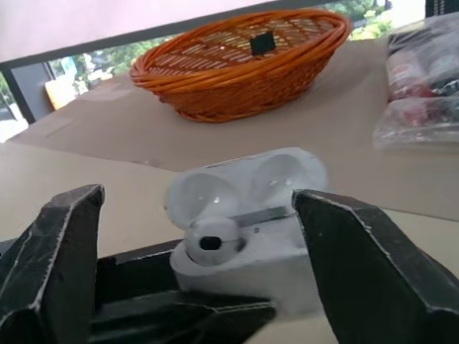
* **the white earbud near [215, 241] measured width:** 0.017 m
